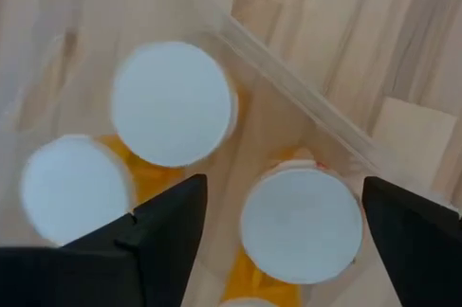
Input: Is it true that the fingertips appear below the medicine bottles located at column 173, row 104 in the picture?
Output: Yes.
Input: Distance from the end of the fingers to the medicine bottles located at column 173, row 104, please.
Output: About 2 inches.
